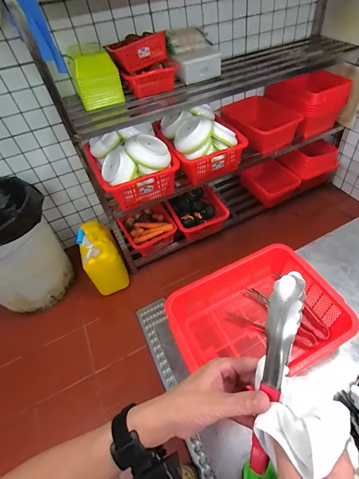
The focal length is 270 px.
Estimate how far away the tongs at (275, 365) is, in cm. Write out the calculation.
Edge pixels: (291, 271), (257, 473)
Real size ≈ 23.3 cm
Size in pixels = sqrt((291 - 257)^2 + (473 - 271)^2) = 205 px
Distance from the camera = focal length * real size / size in pixels = 270 * 23.3 / 205 = 30.7 cm
